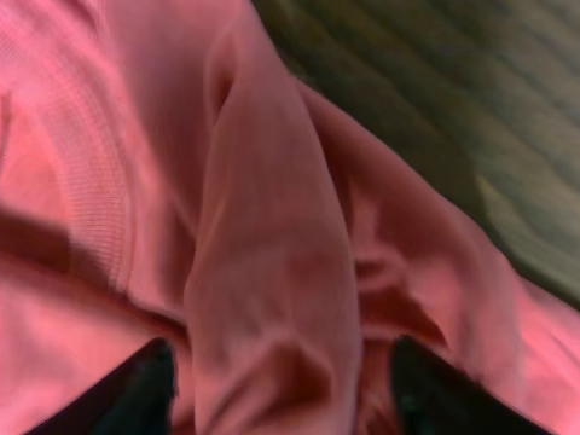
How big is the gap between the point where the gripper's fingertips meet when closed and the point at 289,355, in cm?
1.2

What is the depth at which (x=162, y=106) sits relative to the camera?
10.7cm

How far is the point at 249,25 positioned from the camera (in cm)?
10.2

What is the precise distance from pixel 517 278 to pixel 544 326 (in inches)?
0.96

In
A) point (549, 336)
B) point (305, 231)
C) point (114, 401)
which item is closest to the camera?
point (114, 401)

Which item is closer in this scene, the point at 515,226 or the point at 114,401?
the point at 114,401

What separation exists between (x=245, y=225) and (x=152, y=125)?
3.9 centimetres

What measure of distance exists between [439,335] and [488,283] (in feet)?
0.075

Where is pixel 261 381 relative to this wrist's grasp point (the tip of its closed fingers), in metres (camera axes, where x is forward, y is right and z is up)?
(0.013, -0.005, -0.012)

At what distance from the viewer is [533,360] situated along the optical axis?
0.153m

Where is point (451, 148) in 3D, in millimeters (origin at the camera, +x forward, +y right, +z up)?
(132, 54, 23)

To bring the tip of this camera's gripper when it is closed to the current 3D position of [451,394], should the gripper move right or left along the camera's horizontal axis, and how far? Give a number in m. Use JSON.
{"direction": "right", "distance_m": 0.029}

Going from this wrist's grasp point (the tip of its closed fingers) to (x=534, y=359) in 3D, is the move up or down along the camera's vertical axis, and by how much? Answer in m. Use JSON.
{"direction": "down", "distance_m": 0.022}

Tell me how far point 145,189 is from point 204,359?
51 mm

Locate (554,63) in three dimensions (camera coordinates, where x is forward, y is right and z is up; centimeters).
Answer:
(12.8, 8.6, 5.0)

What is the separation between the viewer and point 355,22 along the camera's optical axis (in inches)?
4.59

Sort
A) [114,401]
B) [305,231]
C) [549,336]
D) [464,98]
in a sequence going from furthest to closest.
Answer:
[549,336] > [464,98] > [305,231] > [114,401]

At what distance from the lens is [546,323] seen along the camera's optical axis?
0.496 ft

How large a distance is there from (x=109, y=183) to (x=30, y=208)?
0.082 ft

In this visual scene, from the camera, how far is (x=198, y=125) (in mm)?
110

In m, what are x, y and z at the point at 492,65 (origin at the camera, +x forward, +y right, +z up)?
(0.126, 0.065, 0.049)

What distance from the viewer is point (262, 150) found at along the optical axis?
101 millimetres

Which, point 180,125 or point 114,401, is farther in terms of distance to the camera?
point 180,125

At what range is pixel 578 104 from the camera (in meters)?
0.133

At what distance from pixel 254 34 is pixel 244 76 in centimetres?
1.2

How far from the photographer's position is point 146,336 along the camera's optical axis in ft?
0.387

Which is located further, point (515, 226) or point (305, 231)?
point (515, 226)
